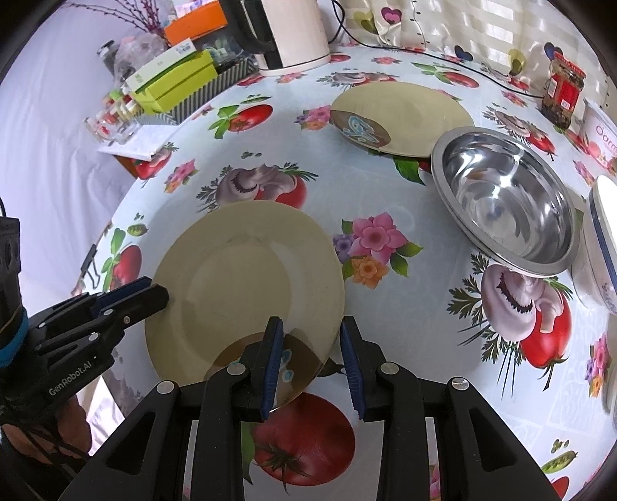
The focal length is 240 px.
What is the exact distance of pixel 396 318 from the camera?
0.132m

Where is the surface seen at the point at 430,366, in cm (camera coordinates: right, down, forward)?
(7.2, 6.0, 11.5)

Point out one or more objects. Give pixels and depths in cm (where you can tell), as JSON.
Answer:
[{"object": "white electric kettle", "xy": [292, 34]}, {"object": "vegetable-and-flower oilcloth", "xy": [385, 200], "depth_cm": 16.8}, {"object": "sauce jar", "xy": [563, 94]}]

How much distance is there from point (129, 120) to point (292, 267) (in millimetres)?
678

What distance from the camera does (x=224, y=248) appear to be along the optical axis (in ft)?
0.548

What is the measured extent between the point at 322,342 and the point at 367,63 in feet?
1.449

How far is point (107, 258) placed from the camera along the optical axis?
23.5 centimetres

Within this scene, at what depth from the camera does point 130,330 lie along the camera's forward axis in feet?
0.577

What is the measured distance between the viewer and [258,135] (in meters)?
0.244

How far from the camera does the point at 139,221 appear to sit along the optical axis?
240 mm

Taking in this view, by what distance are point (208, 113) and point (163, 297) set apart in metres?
0.332

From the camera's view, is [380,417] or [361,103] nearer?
[380,417]

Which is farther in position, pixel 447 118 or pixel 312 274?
pixel 447 118

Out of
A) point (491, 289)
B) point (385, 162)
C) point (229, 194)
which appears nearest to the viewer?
point (491, 289)

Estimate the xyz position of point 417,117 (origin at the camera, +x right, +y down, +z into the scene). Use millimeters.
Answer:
(115, -152, 196)

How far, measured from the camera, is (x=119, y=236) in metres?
0.244

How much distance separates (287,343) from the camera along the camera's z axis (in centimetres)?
12.5

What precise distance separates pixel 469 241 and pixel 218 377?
0.169m
